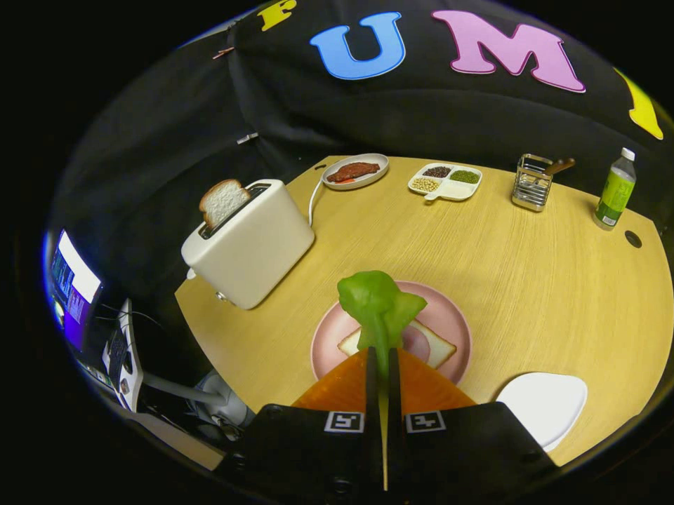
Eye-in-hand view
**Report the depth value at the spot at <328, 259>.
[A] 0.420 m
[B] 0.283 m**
A

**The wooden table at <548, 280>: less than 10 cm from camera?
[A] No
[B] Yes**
A

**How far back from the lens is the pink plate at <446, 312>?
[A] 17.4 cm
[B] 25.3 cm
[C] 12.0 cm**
B

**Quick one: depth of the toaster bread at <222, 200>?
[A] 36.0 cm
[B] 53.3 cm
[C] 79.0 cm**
A

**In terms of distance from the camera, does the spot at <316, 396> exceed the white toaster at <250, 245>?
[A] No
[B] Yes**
A

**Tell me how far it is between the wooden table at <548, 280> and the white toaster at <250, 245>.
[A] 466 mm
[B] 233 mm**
A

